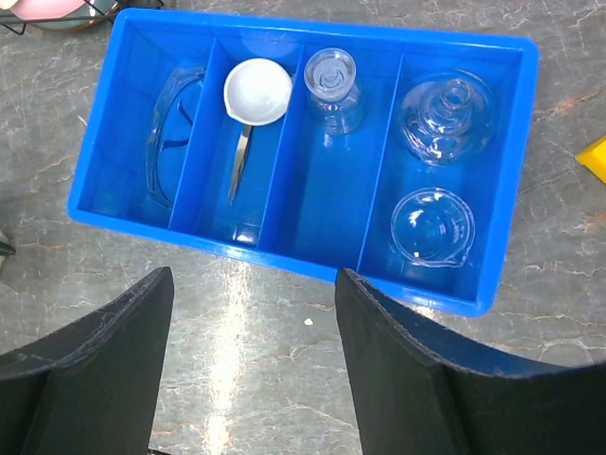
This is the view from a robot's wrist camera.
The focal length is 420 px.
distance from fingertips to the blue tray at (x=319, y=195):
10.2 in.
